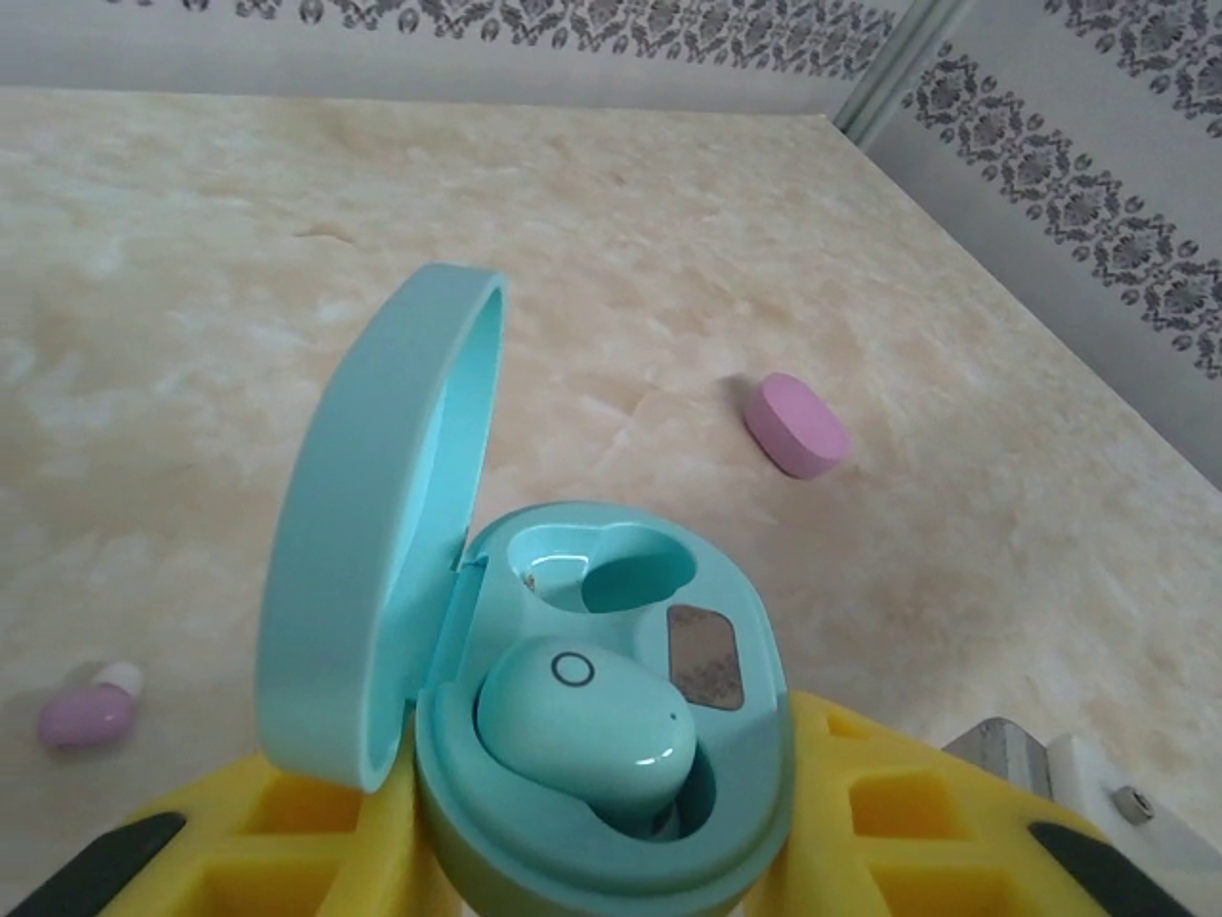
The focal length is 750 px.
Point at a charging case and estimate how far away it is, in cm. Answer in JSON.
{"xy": [384, 518], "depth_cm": 5.4}
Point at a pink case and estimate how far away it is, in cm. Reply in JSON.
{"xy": [797, 426], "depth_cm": 38.9}
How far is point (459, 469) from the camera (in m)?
0.096
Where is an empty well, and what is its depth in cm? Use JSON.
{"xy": [611, 570], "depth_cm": 10.5}
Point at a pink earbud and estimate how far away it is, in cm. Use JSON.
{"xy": [86, 709], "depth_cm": 20.1}
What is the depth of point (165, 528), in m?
0.252
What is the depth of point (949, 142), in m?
0.765
